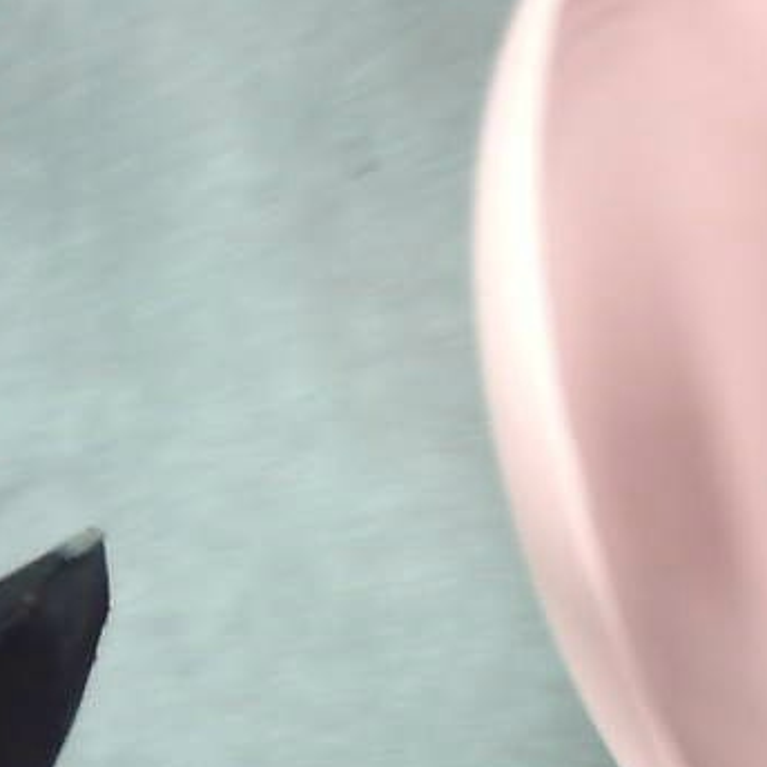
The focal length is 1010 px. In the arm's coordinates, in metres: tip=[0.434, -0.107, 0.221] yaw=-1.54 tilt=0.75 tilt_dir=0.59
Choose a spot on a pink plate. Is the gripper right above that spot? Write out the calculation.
Pink plate: at (743, 404)
Spot straight below the gripper: (575, 561)
Gap right in the image ≈ 0.007 m
Gap up in the image ≈ 0.034 m
Image right, in the arm's axes = (cos(yaw), sin(yaw)) = (cos(-1.54), sin(-1.54)) = (0.031, -1.000)
Image up, in the arm's axes = (-sin(yaw), cos(yaw)) = (1.000, 0.031)
Move = gap right · image right + gap up · image up = 0.007 · (0.031, -1.000) + 0.034 · (1.000, 0.031) = (0.034, -0.006) m
Goal = tip + move = (0.434, -0.107) + (0.034, -0.006) = (0.468, -0.113) m
Distance to move = √(0.034² + (-0.006)²) = 0.035 m
Lined up (within 0.02 m)? 0.035 ≥ 0.02, so no
